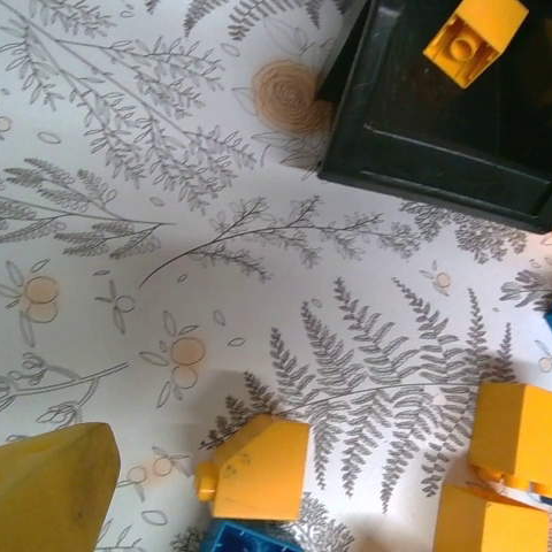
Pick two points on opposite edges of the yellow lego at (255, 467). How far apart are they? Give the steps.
Physical size ≈ 3.6 cm
Edge pixels: (202, 462), (305, 473)
Size in pixels = √((305 − 202)² + (473 − 462)²) = 104 px
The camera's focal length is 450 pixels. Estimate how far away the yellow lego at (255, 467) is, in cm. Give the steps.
Depth = focal length × physical size ÷ size in pixels = 450 × 3.6 ÷ 104 = 15.6 cm
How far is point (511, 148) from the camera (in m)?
0.245
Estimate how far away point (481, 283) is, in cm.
23.3
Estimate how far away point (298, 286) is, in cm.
19.9
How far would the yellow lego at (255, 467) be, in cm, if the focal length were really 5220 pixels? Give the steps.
Depth = focal length × physical size ÷ size in pixels = 5220 × 3.6 ÷ 104 = 180.7 cm
